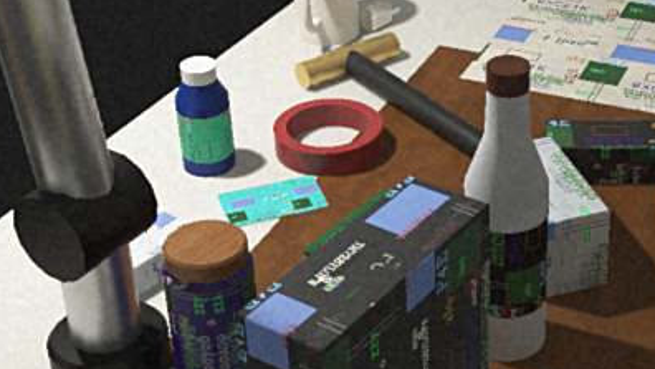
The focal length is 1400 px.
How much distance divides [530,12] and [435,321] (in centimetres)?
75.7

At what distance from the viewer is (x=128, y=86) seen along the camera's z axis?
2948mm

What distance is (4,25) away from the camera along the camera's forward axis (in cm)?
89.1

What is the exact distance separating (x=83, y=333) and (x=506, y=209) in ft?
1.011

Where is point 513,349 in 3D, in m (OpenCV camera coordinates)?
(0.136, 0.121, 1.023)

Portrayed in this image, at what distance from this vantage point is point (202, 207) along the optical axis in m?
1.227

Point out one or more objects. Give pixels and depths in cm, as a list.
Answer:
- plug (376, 15): 148.2 cm
- hammer (389, 86): 134.3 cm
- card (272, 201): 122.6 cm

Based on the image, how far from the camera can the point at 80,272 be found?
952 mm

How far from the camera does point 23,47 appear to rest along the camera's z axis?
895 millimetres

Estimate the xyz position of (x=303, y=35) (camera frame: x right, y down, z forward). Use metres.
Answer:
(-0.025, -0.156, 1.477)

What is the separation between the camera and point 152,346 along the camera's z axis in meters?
1.017

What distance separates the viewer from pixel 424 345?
0.818m

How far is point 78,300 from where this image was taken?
3.248 feet
